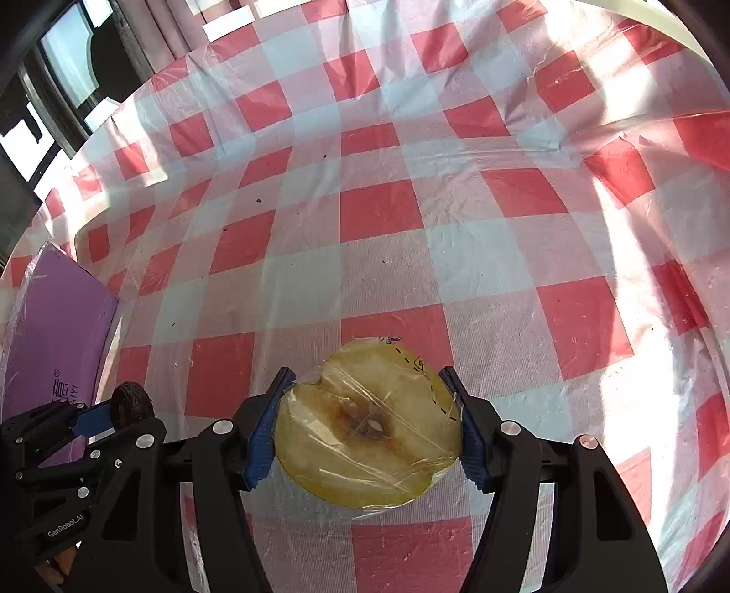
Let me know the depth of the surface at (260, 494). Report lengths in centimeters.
11.7
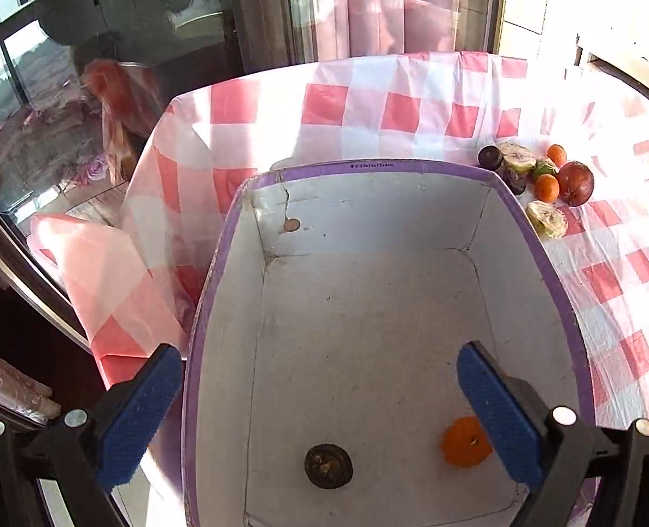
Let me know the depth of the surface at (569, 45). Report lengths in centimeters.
52.8
